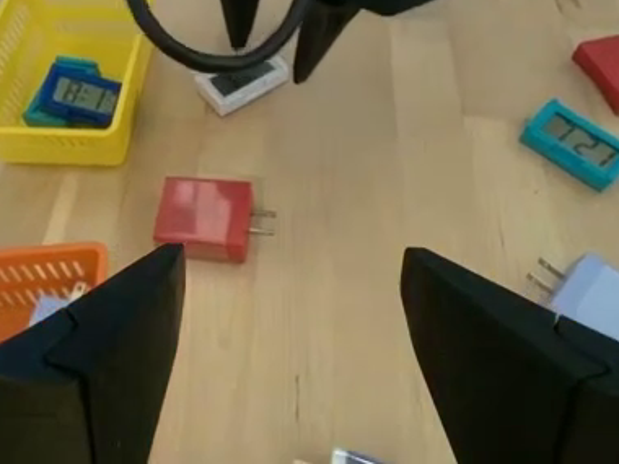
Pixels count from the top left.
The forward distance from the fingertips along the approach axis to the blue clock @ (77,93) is 28.4 cm.
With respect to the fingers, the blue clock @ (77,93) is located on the left.
